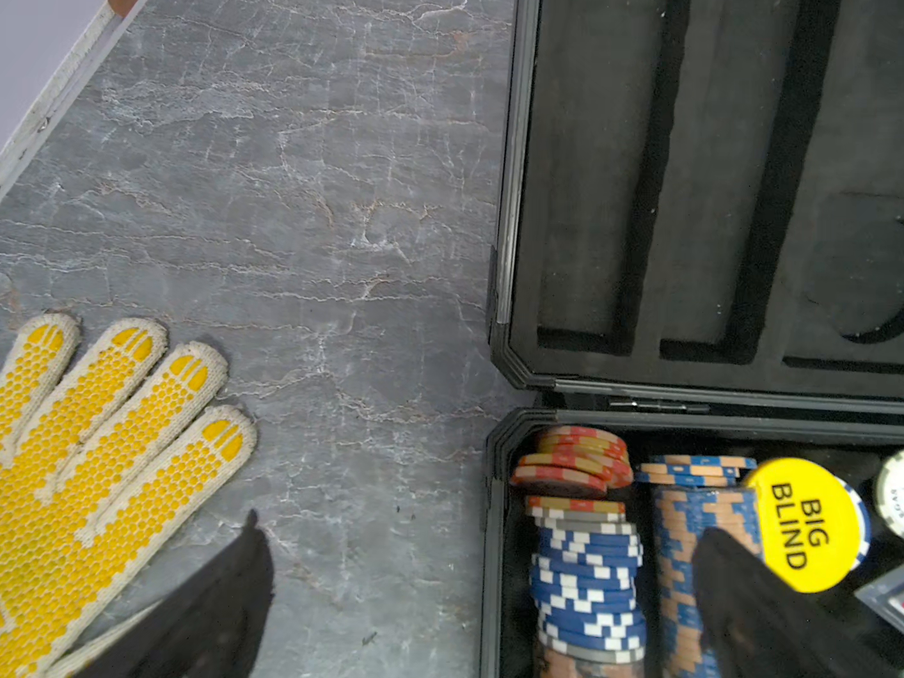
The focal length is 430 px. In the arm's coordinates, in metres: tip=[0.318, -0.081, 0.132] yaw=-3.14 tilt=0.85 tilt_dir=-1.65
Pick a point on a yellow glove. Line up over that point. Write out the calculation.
Yellow glove: pixel (21, 497)
Spot straight below the gripper: (448, 522)
Error right in the picture ≈ -0.193 m
Error up in the picture ≈ 0.010 m
Picture right, in the arm's axes = (cos(yaw), sin(yaw)) = (cos(-3.14), sin(-3.14)) = (-1.000, -0.002)
Picture up, in the arm's axes = (-sin(yaw), cos(yaw)) = (0.002, -1.000)
Move = error right × picture right + error up × picture up = -0.193 × (-1.000, -0.002) + 0.010 × (0.002, -1.000) = (0.193, -0.010) m
Target = tip + move = (0.318, -0.081) + (0.193, -0.010) = (0.511, -0.091) m
Length of the move = √(0.193² + (-0.010)²) = 0.193 m
Lined up to begin with (within 0.02 m)? 0.193 ≥ 0.02, so no
